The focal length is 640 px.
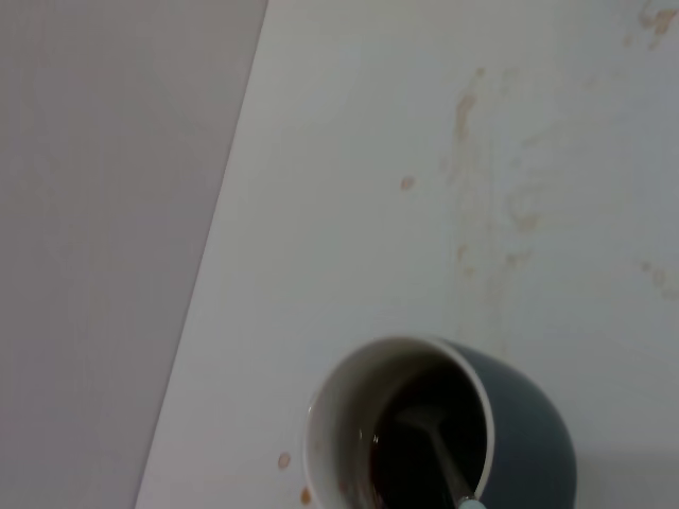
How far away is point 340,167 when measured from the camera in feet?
1.43

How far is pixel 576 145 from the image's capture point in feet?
1.11

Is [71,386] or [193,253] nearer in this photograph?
[71,386]

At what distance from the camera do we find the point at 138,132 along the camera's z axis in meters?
0.44

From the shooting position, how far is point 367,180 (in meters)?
0.41

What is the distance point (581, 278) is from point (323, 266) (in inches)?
6.27

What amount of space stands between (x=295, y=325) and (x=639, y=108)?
0.738 feet

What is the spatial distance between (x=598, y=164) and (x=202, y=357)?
0.28 metres

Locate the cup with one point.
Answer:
(535, 434)

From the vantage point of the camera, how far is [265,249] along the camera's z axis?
0.45 m

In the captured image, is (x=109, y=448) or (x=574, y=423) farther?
(x=109, y=448)

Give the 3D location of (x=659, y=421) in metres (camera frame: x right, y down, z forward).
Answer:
(0.133, 0.067, 0.267)

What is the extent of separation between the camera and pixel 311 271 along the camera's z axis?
412 millimetres

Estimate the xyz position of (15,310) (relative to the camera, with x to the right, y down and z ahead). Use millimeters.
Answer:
(-177, 30, 364)

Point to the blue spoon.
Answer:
[437,442]

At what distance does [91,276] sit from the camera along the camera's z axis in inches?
15.99

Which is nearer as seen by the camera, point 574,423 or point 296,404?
point 574,423

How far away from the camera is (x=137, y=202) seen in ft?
1.44

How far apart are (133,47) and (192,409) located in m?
0.25
